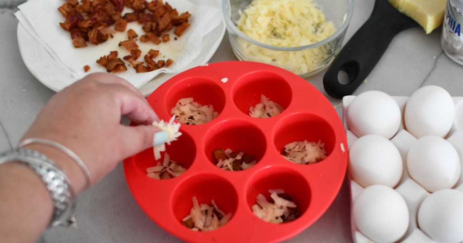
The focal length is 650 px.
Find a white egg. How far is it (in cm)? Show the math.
Location: (381, 213)
Edges: (363, 190), (399, 238)
Size in pixels = √((399 - 363)² + (238 - 190)²) = 60 px
Real size ≈ 5.0 cm
Depth = focal length × real size / size in pixels = 650 × 5.0 / 60 = 54.2 cm
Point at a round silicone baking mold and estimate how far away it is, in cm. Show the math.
Location: (249, 141)
Edges: (129, 185), (342, 124)
Size in pixels = √((342 - 129)² + (185 - 124)²) = 222 px
Real size ≈ 20.2 cm
Depth = focal length × real size / size in pixels = 650 × 20.2 / 222 = 59.1 cm
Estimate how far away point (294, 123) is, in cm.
61.7
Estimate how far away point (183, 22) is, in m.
0.761
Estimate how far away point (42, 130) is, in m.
0.499
